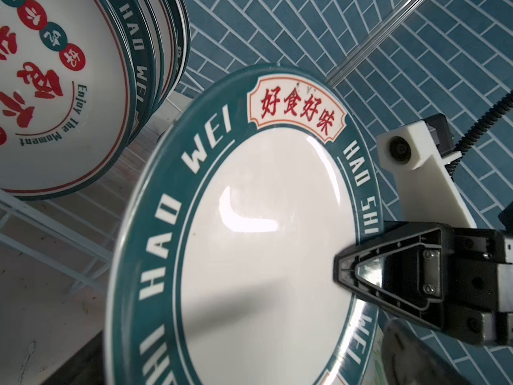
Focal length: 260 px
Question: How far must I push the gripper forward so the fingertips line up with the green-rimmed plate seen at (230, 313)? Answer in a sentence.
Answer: The green-rimmed plate seen at (230, 313) lies ahead of the gripper tips, along the gripper axis, by 1.3 cm.

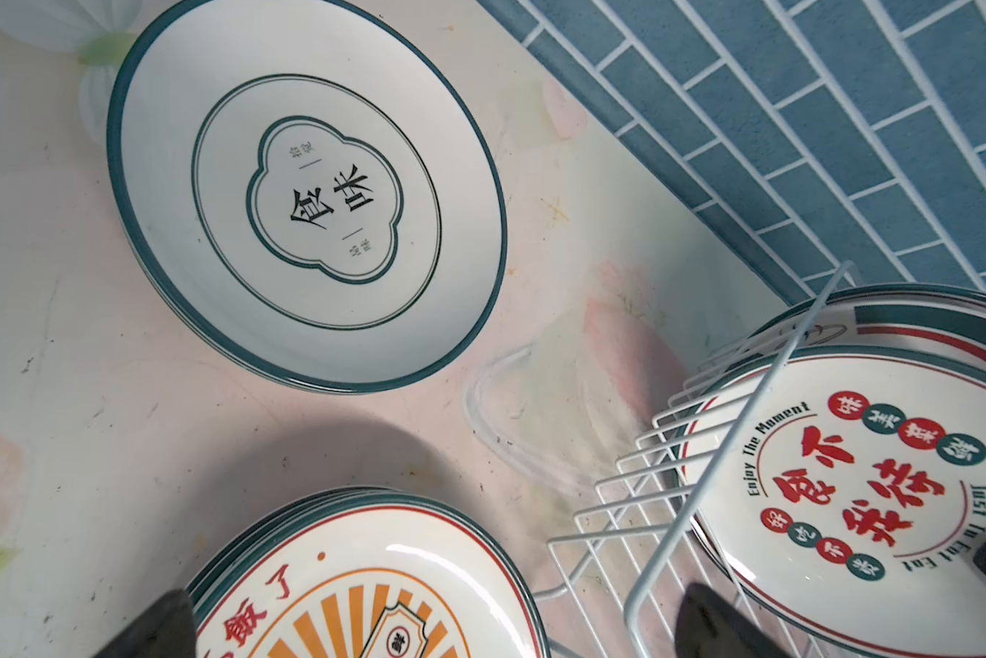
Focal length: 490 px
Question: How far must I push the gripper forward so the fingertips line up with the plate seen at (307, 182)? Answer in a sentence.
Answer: The plate seen at (307, 182) lies ahead of the gripper tips, along the gripper axis, by 20.1 cm.

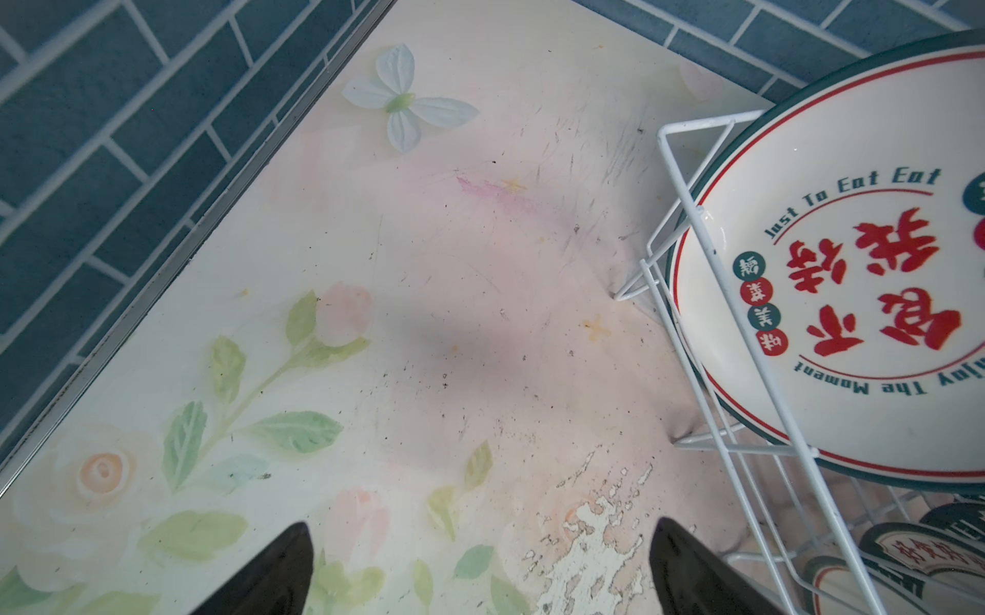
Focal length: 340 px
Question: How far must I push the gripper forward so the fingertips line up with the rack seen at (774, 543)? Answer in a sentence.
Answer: The rack seen at (774, 543) lies ahead of the gripper tips, along the gripper axis, by 9.5 cm.

